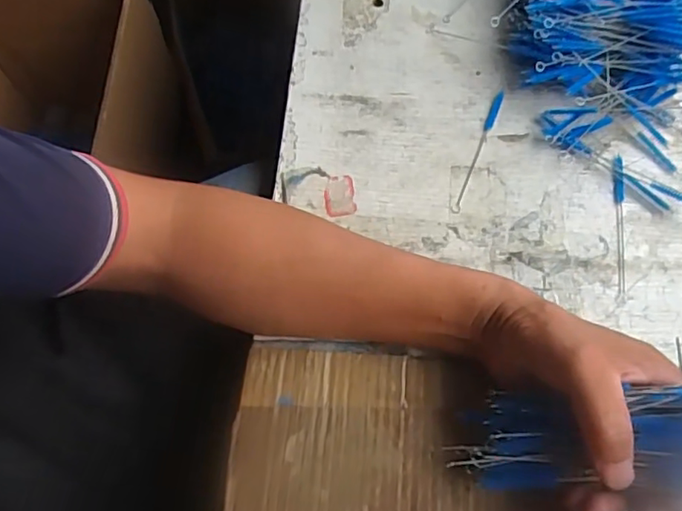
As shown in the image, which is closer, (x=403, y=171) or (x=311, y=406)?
(x=311, y=406)

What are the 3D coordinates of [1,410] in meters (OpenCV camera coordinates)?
(-0.244, 0.110, 0.453)

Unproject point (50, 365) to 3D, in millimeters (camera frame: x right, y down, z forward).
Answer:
(-215, 80, 462)

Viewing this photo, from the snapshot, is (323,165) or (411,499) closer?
(411,499)

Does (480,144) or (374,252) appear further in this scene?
(480,144)

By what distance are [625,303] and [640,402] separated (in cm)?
13.4

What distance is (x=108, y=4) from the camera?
37.45 inches

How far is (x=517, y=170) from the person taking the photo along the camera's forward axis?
18.42 inches

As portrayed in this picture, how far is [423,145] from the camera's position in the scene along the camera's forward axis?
1.568 feet

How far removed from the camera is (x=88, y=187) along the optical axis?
34.4 centimetres

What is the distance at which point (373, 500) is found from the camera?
0.37 m

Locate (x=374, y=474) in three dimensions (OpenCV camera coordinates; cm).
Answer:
(2.2, 13.7, 37.7)

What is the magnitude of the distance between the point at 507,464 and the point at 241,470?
0.16 meters

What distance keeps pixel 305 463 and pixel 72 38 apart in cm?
92.3

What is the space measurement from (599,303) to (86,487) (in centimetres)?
40.6

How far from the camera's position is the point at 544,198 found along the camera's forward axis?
0.45 m

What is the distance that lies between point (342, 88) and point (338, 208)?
0.12 m

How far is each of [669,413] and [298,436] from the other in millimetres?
220

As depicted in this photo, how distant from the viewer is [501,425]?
13.31 inches

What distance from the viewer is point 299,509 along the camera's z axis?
1.215 ft

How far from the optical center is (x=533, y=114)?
1.589ft
